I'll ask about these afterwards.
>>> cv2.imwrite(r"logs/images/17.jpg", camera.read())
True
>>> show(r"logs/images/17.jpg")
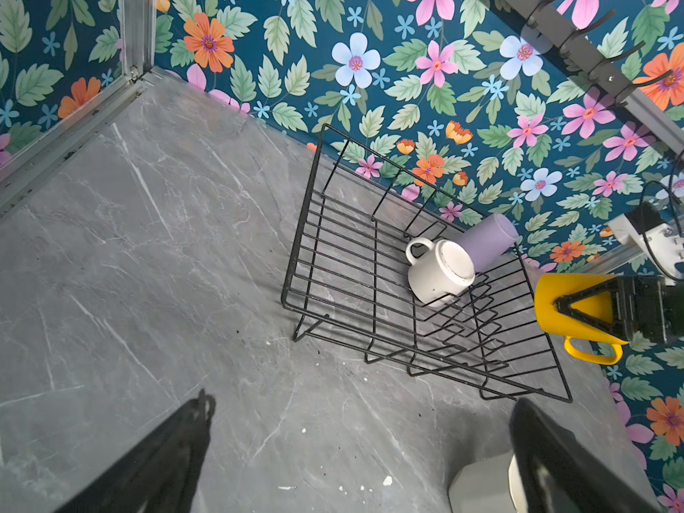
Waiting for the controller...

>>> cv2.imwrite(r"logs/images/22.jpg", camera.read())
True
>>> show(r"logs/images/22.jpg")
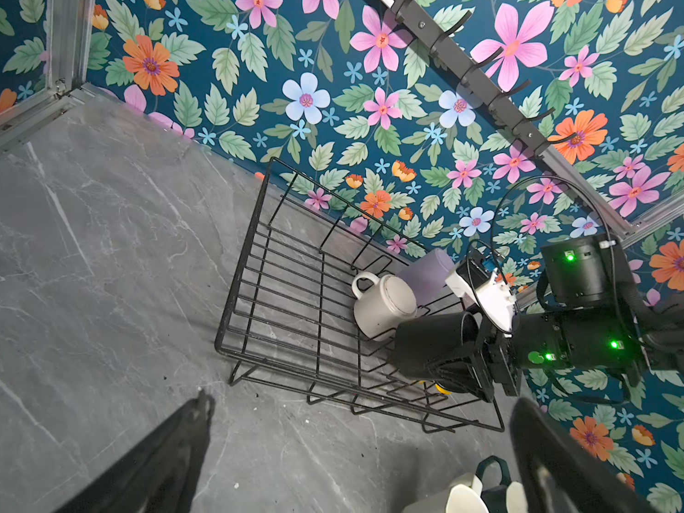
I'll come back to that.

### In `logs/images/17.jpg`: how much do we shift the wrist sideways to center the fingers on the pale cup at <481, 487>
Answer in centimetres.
right by 14.0

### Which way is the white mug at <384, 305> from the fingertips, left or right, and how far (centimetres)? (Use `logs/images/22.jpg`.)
right by 4.2

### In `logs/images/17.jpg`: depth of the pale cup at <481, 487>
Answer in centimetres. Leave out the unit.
35.0

